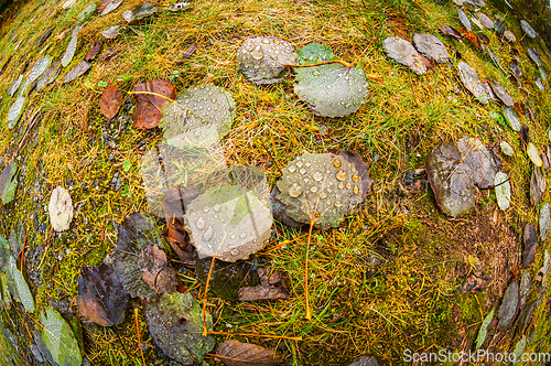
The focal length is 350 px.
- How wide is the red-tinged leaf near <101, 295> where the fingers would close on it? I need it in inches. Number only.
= 1.5
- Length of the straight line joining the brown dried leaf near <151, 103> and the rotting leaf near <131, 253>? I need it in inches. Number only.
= 3.8
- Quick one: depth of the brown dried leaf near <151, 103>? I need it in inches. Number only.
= 9.0
